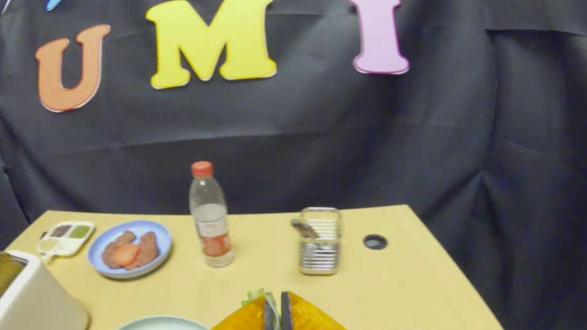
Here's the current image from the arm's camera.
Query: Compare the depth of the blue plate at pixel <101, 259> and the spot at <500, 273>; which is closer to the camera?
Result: Out of the blue plate at pixel <101, 259> and the spot at <500, 273>, closest to the camera is the blue plate at pixel <101, 259>.
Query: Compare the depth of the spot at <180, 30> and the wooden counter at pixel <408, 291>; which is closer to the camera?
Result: Out of the spot at <180, 30> and the wooden counter at pixel <408, 291>, closest to the camera is the wooden counter at pixel <408, 291>.
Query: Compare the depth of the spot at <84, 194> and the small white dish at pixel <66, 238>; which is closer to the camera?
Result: Out of the spot at <84, 194> and the small white dish at pixel <66, 238>, closest to the camera is the small white dish at pixel <66, 238>.
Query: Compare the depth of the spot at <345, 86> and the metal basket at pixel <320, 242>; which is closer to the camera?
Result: Out of the spot at <345, 86> and the metal basket at pixel <320, 242>, closest to the camera is the metal basket at pixel <320, 242>.
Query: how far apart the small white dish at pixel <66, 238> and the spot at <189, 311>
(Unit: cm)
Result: The distance of the small white dish at pixel <66, 238> from the spot at <189, 311> is about 45.3 centimeters.
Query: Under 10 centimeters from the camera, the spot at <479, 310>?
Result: No.
